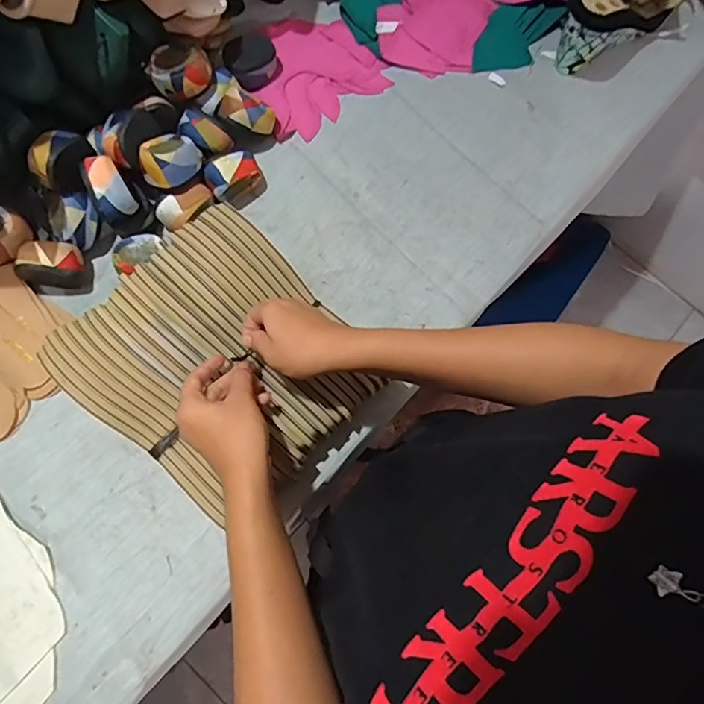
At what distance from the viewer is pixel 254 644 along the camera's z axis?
32.7cm

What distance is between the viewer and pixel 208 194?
22.37 inches

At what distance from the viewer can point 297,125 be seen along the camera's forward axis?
61.9cm

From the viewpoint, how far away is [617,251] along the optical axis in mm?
1408

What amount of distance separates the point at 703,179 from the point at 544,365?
3.310 ft

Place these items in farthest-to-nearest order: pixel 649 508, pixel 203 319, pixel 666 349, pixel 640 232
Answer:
1. pixel 640 232
2. pixel 203 319
3. pixel 666 349
4. pixel 649 508

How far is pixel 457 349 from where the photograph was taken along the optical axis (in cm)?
38.5

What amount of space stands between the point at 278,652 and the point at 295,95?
58.6cm

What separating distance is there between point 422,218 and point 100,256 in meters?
0.37

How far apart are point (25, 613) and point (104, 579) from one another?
72mm

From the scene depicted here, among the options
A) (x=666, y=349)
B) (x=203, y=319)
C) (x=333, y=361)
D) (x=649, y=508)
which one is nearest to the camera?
(x=649, y=508)

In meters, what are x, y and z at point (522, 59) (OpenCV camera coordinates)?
(0.217, -0.373, 0.653)

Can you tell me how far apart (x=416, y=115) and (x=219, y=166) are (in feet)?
0.82

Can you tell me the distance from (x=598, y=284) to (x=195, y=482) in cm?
131.2

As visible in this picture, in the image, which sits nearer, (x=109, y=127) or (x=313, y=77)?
(x=109, y=127)

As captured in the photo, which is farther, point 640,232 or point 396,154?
point 640,232

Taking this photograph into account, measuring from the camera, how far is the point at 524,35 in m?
0.65

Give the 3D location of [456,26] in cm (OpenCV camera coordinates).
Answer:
(13.2, -41.2, 64.8)

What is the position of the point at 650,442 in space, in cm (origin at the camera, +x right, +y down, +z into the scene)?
(11.2, 3.4, 19.2)

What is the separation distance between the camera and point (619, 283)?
1.42 m

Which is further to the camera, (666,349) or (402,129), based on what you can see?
(402,129)

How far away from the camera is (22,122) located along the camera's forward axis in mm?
494

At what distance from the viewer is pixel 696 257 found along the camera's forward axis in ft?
4.11
